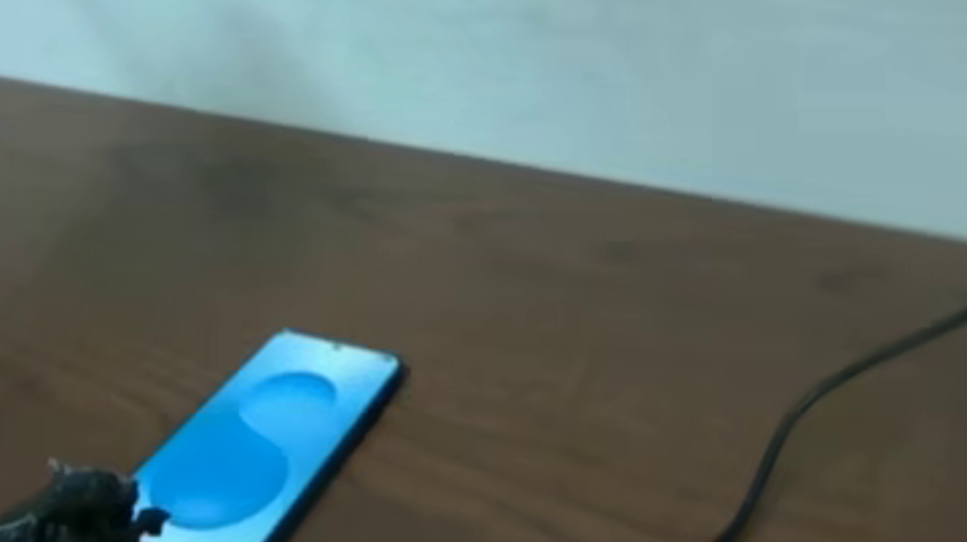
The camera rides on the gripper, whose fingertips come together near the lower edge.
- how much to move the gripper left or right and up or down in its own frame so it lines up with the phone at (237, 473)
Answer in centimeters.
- left by 12.3 cm, down by 17.8 cm
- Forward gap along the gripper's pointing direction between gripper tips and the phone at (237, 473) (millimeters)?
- about 207 mm
